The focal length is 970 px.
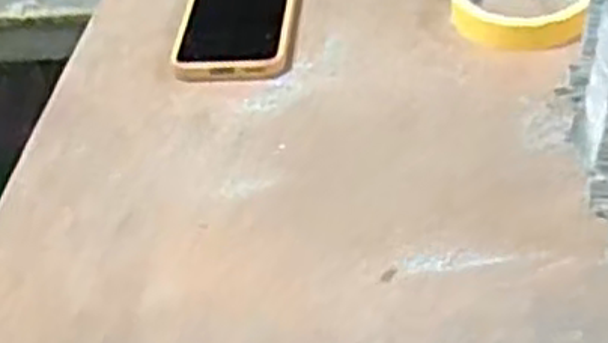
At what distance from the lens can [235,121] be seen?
0.629 m

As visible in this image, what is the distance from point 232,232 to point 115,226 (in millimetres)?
72

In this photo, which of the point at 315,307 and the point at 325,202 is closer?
the point at 315,307

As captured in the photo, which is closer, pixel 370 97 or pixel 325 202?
pixel 325 202

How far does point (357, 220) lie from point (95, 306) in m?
0.151

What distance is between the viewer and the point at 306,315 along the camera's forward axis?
1.612ft

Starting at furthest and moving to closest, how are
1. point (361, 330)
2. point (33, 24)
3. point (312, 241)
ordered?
point (33, 24), point (312, 241), point (361, 330)

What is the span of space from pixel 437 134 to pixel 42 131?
258mm

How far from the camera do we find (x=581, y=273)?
0.500 m

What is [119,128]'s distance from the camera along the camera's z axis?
633 millimetres

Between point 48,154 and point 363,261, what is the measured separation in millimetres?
229

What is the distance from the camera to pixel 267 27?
0.696 meters

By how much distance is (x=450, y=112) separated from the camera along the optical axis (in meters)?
0.612

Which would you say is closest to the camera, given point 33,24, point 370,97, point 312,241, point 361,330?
point 361,330

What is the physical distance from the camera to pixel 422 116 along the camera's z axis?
0.612m

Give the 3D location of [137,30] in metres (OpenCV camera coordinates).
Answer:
(-0.123, -0.103, 0.730)

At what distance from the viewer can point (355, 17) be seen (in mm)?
707

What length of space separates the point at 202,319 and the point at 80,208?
0.418ft

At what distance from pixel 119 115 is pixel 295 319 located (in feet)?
0.738

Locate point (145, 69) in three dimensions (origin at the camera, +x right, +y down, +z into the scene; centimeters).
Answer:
(-11.1, -7.0, 68.6)

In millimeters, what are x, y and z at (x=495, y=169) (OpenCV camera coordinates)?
(111, -1, 570)

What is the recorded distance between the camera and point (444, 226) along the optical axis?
53.5cm
